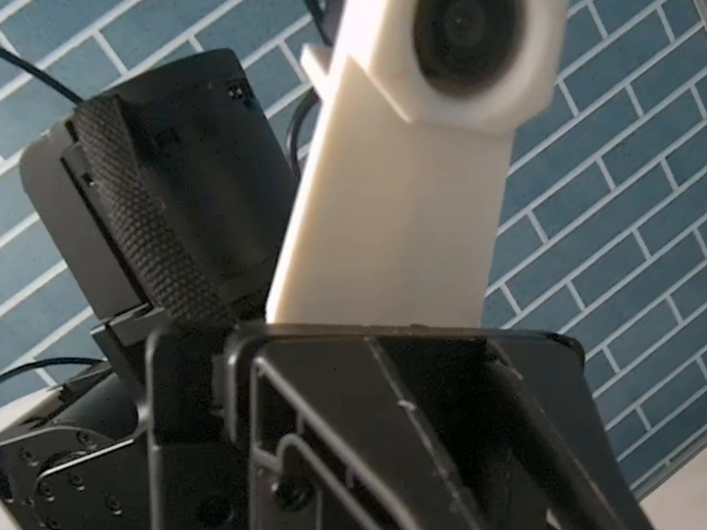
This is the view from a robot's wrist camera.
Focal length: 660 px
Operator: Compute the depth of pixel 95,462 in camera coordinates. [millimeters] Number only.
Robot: 240
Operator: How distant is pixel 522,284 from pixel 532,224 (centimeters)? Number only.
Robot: 6
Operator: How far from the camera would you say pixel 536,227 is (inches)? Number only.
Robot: 27
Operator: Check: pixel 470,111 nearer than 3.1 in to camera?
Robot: no
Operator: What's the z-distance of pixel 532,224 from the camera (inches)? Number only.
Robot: 27
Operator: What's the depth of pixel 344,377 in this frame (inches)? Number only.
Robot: 5
